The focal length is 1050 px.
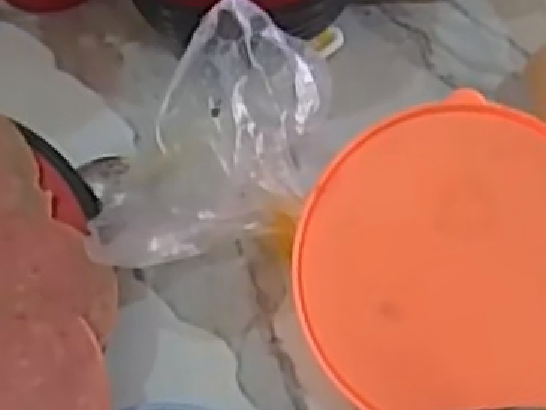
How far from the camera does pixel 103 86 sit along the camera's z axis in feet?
1.874

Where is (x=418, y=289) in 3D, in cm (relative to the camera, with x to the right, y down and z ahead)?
(6.6, 3.8, 47.3)

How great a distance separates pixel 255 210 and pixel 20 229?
0.110m

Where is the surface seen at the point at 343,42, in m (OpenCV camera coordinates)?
(0.038, -0.089, 0.569)

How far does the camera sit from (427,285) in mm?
473

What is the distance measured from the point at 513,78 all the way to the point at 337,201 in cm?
14.4

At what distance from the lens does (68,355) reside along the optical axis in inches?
18.44

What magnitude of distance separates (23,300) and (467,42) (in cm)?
27.0

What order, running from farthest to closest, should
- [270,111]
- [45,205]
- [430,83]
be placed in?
[430,83]
[45,205]
[270,111]

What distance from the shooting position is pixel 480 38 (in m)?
0.577

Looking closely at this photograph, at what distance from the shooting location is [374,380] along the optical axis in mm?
472

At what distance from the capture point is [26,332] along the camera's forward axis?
483 mm

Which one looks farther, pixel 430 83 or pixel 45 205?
pixel 430 83

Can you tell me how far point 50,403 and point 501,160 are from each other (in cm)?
22.3

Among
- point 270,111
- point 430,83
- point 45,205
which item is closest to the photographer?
point 270,111

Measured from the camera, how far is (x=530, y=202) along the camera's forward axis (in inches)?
18.46

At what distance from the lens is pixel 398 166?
1.559 ft

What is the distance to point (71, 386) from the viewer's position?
0.459 meters

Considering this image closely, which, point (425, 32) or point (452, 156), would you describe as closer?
point (452, 156)

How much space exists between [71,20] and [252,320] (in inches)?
8.11

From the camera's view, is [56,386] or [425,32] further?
[425,32]

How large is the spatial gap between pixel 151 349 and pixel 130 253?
0.062 m

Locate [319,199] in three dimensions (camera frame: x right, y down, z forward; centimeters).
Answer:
(2.1, -0.2, 47.9)
